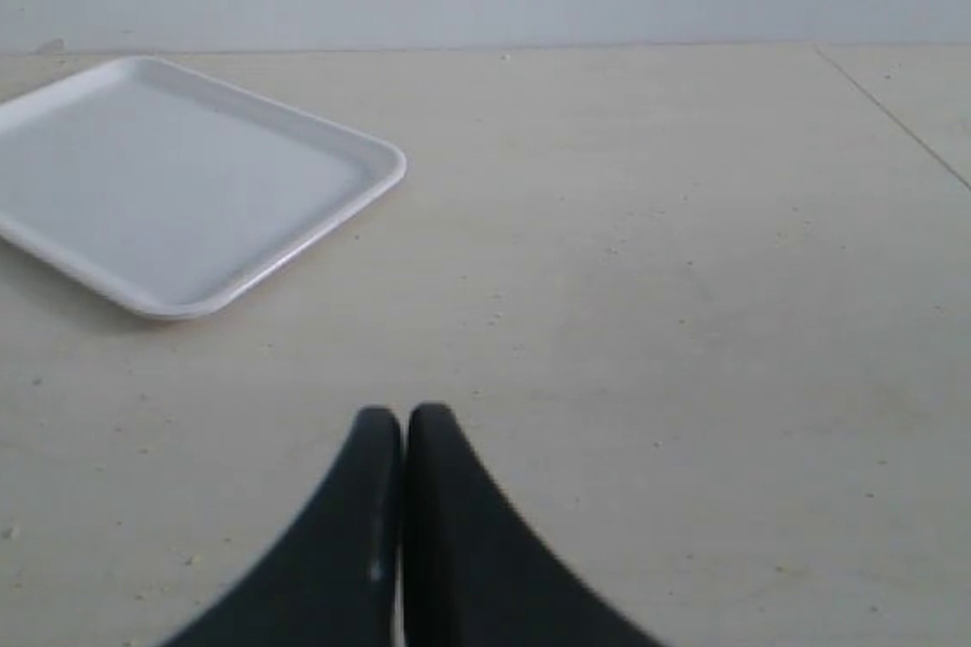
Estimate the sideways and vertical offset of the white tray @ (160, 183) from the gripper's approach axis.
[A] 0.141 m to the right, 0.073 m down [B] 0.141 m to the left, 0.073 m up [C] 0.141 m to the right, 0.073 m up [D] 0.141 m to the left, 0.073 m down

[D]

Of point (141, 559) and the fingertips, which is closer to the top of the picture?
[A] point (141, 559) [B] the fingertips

[B]

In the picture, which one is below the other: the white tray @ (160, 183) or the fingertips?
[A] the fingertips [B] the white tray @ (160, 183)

[A]

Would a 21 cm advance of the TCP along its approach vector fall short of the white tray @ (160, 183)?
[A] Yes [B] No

[A]

